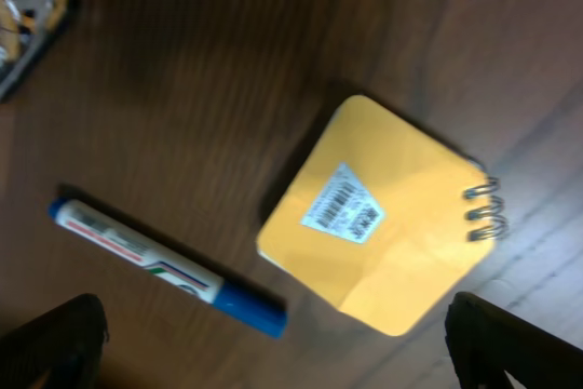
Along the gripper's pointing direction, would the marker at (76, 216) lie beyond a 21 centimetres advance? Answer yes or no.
No.
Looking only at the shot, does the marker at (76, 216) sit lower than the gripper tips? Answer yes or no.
No.
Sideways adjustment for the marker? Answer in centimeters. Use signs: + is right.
-10.3
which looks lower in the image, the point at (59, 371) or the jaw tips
The point at (59, 371).
